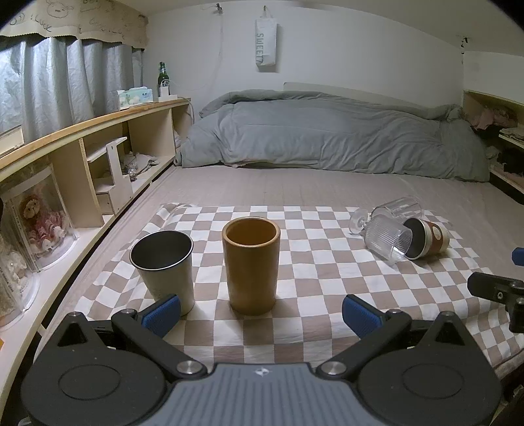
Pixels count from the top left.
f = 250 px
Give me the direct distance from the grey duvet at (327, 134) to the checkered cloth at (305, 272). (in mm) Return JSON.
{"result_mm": 910}
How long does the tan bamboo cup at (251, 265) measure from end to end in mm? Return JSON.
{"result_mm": 137}
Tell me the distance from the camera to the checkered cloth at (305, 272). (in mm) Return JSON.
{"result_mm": 409}
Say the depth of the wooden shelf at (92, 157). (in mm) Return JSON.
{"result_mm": 510}
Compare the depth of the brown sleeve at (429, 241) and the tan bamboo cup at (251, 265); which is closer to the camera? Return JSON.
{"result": "tan bamboo cup"}
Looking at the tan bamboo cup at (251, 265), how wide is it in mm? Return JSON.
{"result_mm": 66}
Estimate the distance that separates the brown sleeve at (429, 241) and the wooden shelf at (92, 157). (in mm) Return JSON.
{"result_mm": 809}
